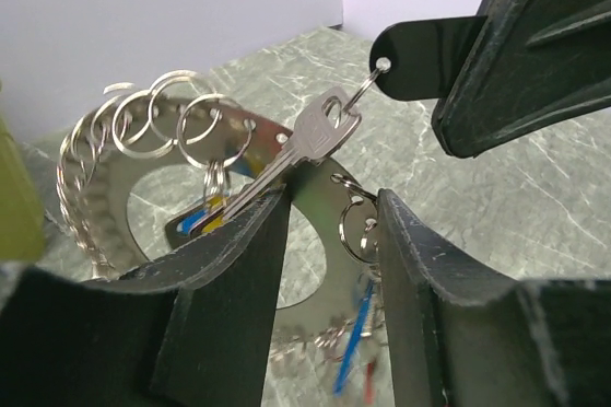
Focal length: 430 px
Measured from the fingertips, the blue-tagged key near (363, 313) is 2.2 in away.
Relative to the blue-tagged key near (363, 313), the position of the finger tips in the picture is higher.
